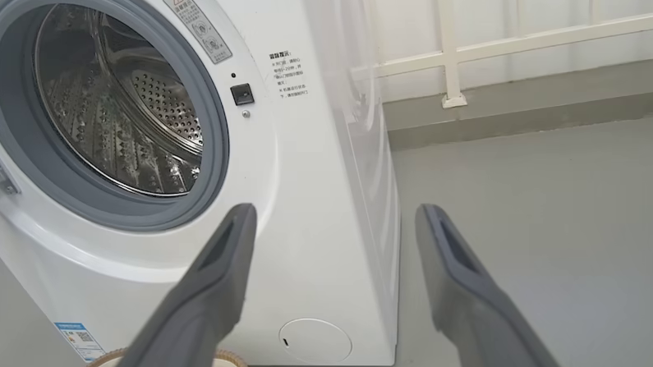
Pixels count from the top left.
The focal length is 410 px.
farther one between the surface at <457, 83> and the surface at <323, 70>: The surface at <457, 83>.
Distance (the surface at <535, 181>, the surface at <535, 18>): 18.8 in.
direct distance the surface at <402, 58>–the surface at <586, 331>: 31.6 in.
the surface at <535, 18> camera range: 41.7 in.
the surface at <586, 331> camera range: 23.1 in.
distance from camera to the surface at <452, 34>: 42.4 in.
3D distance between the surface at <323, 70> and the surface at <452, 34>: 33.0 in.
